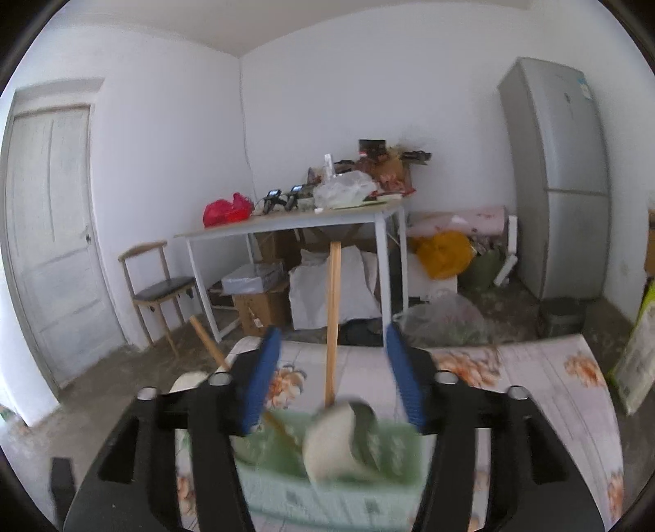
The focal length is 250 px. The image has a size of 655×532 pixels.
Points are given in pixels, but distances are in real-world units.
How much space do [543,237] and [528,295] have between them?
46.2 cm

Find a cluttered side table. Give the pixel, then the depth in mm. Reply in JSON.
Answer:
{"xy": [286, 223], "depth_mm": 1012}

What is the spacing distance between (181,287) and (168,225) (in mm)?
660

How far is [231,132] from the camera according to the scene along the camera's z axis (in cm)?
223.7

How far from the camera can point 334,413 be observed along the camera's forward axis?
0.139m

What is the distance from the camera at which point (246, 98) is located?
7.271 ft

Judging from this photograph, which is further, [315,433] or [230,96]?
[230,96]

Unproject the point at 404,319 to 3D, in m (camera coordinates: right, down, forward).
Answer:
(0.376, 0.266, 1.321)

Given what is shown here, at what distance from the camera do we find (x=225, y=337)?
157.0 centimetres

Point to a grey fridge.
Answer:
(561, 180)

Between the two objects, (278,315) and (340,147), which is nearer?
(278,315)

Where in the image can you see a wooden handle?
(333, 323)

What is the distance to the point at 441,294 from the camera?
128.8 cm

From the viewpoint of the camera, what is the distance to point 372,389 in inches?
15.05

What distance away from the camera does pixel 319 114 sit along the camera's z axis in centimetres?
200.4

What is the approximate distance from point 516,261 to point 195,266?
229.1 cm

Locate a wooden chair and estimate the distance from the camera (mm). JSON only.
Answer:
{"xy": [160, 282], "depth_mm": 1565}

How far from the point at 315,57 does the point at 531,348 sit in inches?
107.87

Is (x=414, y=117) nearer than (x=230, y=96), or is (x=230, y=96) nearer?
(x=414, y=117)

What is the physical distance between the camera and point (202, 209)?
6.662 ft

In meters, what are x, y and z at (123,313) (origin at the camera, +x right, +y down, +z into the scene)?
(-1.563, 0.317, 1.358)

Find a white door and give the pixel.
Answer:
(53, 228)
